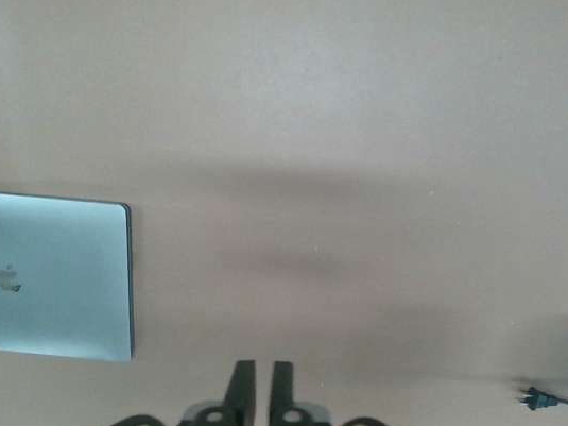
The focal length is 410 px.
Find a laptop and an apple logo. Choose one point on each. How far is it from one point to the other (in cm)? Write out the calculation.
Laptop: at (41, 286), depth ≈ 51.0 cm
Apple logo: at (6, 277), depth ≈ 50.9 cm
Difference in the image plane ≈ 4.5 cm
Depth difference = 51.0 − 50.9 = 0.1 cm
Distance = √(difference in the image plane² + depth difference²) = √(4.5² + 0.1²) = 4.5 cm
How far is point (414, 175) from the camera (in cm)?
47.2
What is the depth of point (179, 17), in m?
0.43
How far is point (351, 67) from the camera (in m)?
0.44
